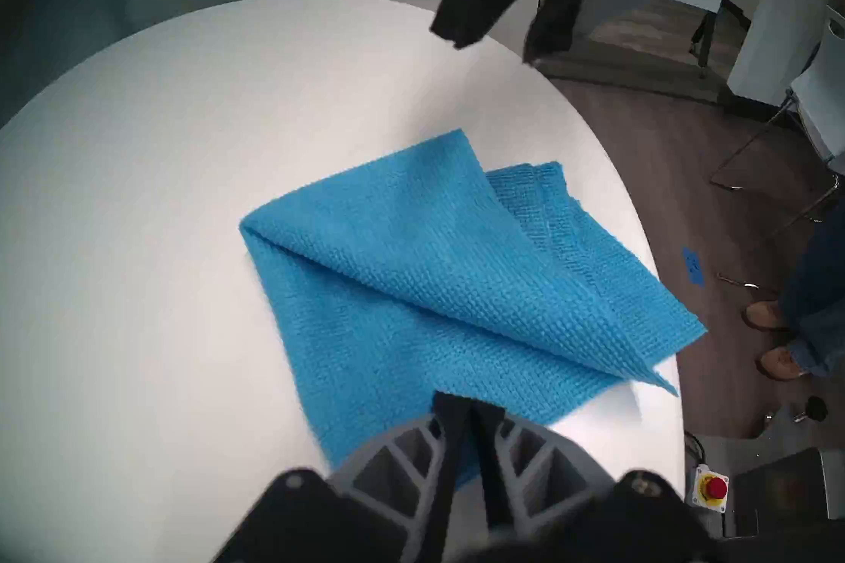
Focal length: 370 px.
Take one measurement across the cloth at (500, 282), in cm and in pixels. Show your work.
Actual span ≈ 14.2 cm
Opposite edges: (288, 357), (617, 242)
Span in pixels = √((617 − 288)² + (357 − 242)²) = 349 px
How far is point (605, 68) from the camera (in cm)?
186.2
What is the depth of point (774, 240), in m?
1.229
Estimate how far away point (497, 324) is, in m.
0.125
